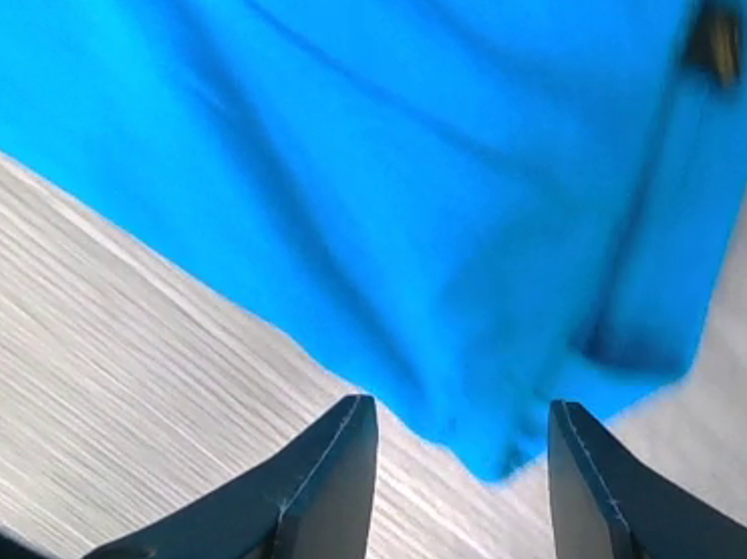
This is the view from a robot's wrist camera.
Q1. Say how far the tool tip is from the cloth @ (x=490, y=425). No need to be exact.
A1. 5 cm

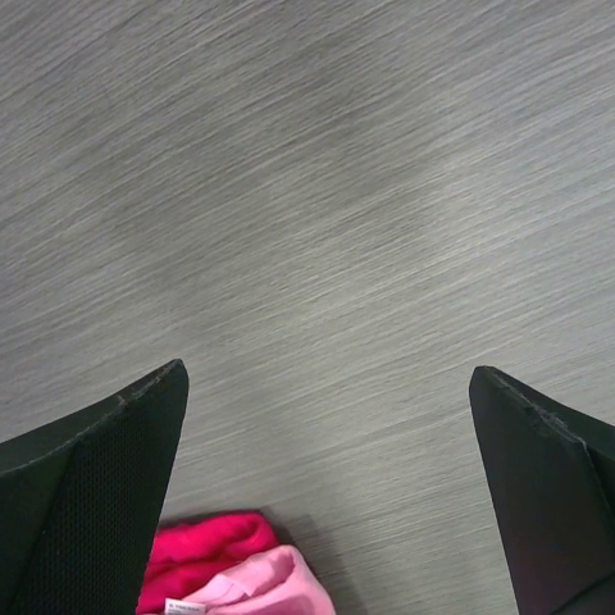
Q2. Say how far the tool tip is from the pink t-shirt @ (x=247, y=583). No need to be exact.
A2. 28 cm

